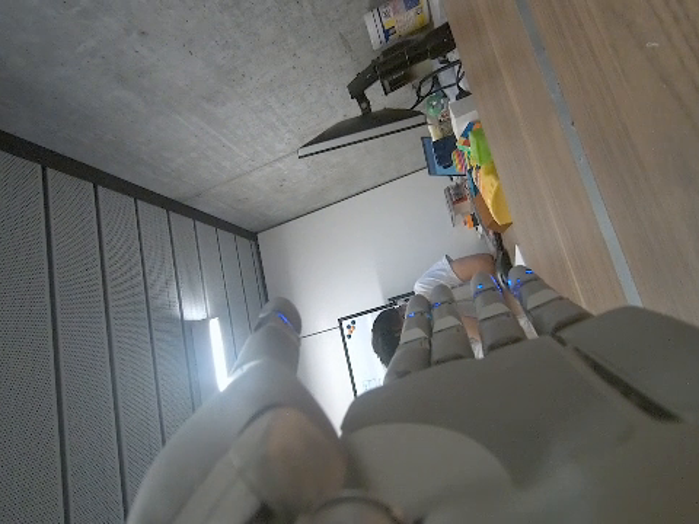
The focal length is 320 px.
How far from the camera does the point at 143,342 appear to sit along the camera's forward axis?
1.555m

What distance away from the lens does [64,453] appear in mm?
1162

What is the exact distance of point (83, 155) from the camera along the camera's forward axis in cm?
149.1

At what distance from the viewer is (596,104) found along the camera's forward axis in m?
0.214

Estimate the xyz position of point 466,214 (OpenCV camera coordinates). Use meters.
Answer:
(0.767, -0.280, 2.084)

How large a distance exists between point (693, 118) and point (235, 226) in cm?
257.3

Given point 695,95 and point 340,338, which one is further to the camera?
point 340,338

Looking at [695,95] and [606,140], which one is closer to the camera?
[695,95]

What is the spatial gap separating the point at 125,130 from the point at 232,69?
53.8cm

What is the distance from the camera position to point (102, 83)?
120.3 centimetres

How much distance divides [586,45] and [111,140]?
1742mm

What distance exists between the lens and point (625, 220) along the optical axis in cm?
21.4

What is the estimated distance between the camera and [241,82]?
1334 millimetres

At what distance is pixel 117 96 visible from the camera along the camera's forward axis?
49.83 inches

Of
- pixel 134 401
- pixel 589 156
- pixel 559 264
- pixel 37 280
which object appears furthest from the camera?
pixel 134 401

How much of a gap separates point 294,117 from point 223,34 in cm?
48.4

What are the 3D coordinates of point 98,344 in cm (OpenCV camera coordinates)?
(-104.1, 31.7, 136.9)

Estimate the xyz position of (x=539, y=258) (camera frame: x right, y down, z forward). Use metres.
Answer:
(0.255, -0.004, 0.422)

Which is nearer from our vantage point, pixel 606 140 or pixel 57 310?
pixel 606 140

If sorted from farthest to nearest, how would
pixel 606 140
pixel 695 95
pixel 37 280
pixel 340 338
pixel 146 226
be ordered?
1. pixel 340 338
2. pixel 146 226
3. pixel 37 280
4. pixel 606 140
5. pixel 695 95

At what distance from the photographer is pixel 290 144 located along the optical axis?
1.772m

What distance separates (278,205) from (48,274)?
52.83 inches

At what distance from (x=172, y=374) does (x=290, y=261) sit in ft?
3.838
